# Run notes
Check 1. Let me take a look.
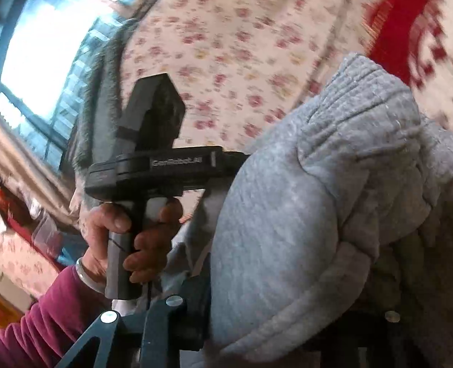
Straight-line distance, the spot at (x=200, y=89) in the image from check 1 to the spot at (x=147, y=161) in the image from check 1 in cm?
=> 39.7
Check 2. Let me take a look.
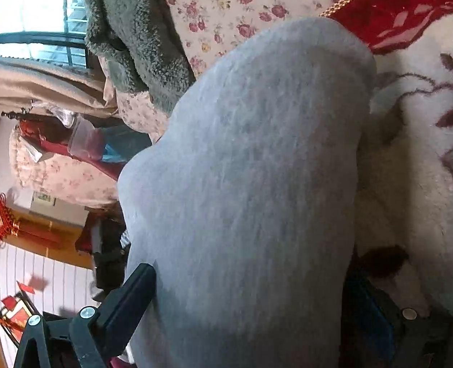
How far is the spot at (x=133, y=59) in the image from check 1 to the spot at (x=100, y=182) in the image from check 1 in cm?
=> 54.2
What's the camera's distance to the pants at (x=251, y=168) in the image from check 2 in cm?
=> 8.0
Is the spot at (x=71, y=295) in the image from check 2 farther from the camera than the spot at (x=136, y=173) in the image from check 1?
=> yes
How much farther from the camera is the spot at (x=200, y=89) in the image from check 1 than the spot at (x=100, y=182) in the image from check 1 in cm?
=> 33.1
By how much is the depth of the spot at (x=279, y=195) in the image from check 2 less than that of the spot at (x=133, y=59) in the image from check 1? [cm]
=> 44.7
